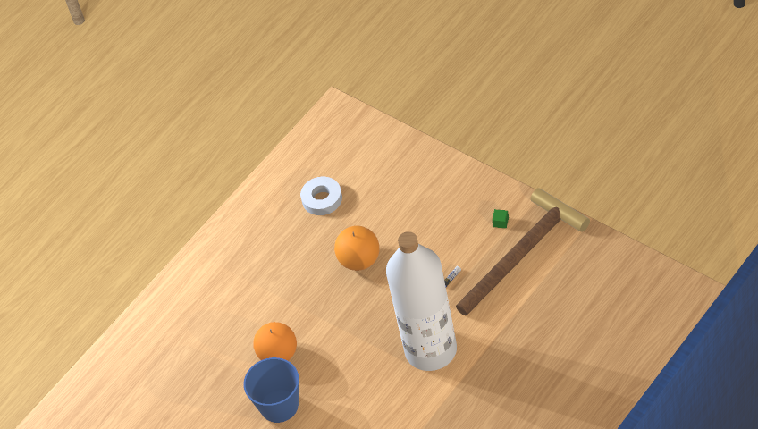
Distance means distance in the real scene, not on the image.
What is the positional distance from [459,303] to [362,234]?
0.680 feet

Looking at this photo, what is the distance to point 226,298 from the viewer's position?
3.572 meters

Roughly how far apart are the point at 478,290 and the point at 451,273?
69mm

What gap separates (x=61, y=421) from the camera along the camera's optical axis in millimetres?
3467

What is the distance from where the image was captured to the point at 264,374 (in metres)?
3.410

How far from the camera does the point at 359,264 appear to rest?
11.571 ft

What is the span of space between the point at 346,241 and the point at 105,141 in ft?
4.927

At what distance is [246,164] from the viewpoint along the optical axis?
4.789 m

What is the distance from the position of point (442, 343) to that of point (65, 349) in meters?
1.412

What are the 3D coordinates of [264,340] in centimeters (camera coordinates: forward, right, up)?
(343.1, -19.0, -20.8)

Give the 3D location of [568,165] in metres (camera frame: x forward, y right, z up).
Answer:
(4.659, 0.425, 0.109)

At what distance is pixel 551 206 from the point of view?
3.565 m

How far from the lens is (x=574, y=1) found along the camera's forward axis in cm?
495.0

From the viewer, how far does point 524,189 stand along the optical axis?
11.892 ft

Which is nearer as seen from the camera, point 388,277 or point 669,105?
point 388,277

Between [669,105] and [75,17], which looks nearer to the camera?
[669,105]

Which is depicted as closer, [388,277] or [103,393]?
[388,277]

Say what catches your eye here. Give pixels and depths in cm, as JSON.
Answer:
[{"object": "bottle", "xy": [421, 305], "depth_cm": 327.4}, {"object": "hammer", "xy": [525, 246], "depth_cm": 352.2}]
